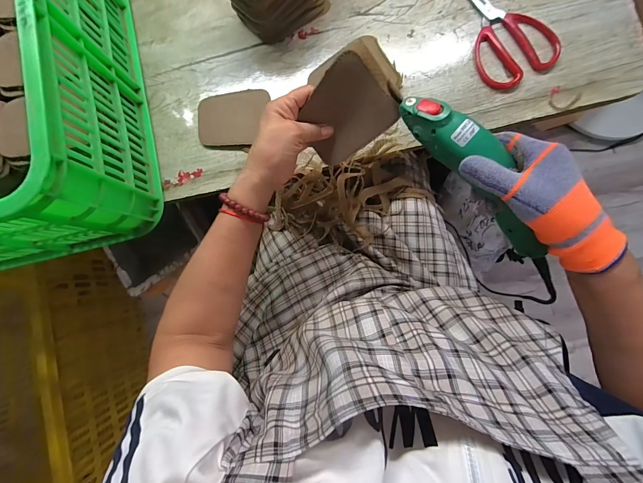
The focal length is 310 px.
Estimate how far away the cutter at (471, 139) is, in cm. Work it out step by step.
Edge pixels: (409, 97), (547, 253)
Real size parallel to the image plane ≈ 20.6 cm
Size in the image = √((547 - 409)² + (253 - 97)²) = 208 px
Distance from the camera = focal length × real size / size in the image = 310 × 20.6 / 208 = 30.7 cm
